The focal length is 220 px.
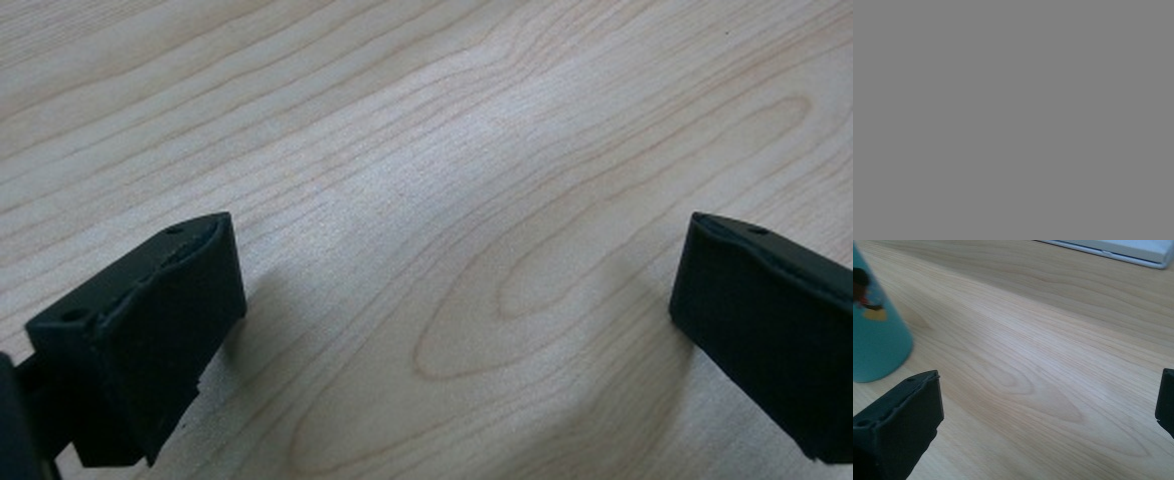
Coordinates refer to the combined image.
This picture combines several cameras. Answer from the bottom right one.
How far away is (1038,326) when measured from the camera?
187 mm

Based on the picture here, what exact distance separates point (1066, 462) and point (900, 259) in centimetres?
31.1

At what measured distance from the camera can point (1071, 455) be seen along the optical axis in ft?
0.41

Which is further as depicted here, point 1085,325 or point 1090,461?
point 1085,325

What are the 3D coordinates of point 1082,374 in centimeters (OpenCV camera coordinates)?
(4.9, 1.0, 15.3)

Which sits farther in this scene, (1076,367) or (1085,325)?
(1085,325)

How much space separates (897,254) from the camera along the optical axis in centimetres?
30.3

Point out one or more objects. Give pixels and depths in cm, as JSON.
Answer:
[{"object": "cup", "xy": [853, 315], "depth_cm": 14.4}]

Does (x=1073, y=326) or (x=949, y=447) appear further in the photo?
(x=1073, y=326)

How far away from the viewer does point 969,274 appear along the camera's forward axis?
0.819 feet

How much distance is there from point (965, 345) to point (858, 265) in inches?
3.38

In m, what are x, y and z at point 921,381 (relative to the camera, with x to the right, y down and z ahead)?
(-0.031, 0.007, 0.076)

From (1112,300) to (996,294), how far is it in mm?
112

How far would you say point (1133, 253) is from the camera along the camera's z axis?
21.3cm

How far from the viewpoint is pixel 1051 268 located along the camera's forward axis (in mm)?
234

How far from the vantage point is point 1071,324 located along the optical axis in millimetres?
183

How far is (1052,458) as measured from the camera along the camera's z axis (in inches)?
4.91

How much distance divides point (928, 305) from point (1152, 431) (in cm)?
22.1
